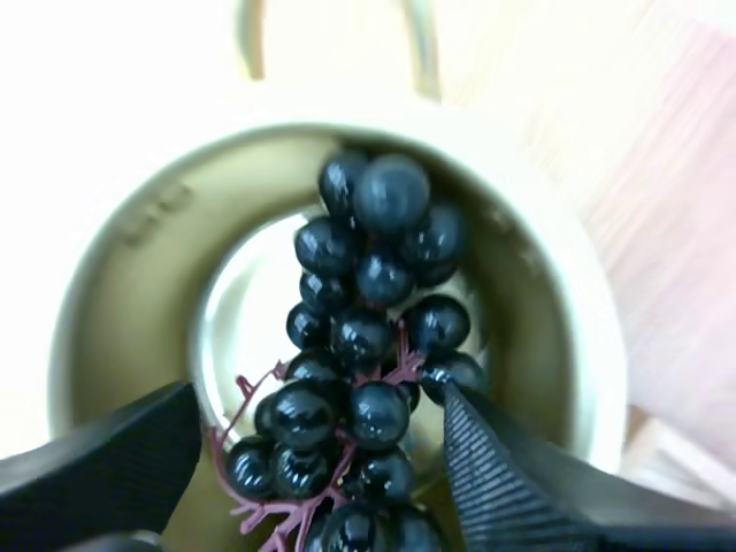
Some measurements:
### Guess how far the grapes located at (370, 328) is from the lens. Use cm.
Looks like 14.2 cm.

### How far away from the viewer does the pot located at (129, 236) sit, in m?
Roughly 0.134 m.

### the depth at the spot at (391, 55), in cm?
Maybe 18.9 cm.

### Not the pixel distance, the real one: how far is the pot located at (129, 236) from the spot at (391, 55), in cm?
roughly 12.9 cm

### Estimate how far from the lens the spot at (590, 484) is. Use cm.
Estimated at 6.5 cm.

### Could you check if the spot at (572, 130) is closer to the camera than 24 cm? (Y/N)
Y

